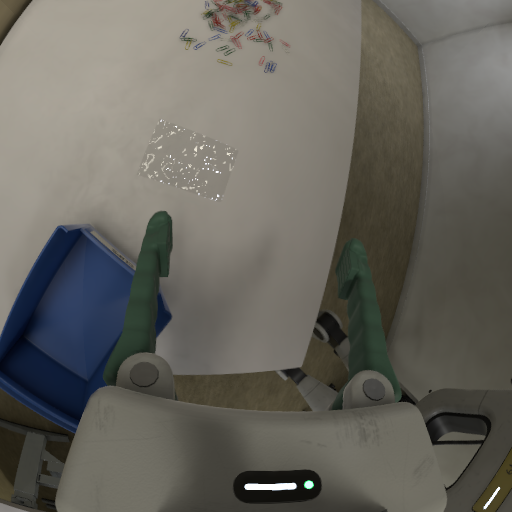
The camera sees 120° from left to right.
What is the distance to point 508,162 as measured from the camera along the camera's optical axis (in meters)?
1.089

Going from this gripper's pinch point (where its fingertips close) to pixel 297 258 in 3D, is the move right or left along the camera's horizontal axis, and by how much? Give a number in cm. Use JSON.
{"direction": "right", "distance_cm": 7.6}

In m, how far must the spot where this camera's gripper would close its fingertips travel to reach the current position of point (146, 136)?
0.259

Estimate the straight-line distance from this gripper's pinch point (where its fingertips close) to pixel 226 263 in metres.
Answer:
0.219

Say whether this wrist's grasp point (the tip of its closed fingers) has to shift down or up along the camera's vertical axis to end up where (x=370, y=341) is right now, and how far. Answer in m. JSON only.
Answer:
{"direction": "down", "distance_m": 0.047}

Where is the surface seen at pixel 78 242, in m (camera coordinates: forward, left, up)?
(0.279, 0.249, 0.019)

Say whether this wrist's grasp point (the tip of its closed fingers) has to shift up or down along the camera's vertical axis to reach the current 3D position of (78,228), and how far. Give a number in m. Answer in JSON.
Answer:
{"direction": "up", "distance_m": 0.020}

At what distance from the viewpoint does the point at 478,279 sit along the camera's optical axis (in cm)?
133.6

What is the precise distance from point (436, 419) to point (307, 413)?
2.549ft

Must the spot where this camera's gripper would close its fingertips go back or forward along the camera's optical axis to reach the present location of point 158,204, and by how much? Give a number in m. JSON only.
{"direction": "forward", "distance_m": 0.150}

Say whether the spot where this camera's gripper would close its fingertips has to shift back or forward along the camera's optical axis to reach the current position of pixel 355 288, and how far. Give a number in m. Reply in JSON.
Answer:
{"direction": "back", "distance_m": 0.043}

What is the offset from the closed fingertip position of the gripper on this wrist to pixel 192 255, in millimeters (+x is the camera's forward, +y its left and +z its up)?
(186, 98, -9)

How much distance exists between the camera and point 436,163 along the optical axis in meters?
1.746

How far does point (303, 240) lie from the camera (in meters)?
0.448

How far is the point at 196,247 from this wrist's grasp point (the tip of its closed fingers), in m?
0.208

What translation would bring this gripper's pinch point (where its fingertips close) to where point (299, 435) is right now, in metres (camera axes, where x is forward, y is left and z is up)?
(-0.130, -0.009, -0.052)

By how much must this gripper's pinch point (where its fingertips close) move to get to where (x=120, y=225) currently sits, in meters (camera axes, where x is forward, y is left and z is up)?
(0.130, 0.194, 0.034)

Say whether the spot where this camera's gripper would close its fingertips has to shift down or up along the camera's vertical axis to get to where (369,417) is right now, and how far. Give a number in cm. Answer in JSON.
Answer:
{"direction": "down", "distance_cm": 5.3}

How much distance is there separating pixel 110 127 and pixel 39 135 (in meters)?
0.117

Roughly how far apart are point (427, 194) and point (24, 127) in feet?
8.441
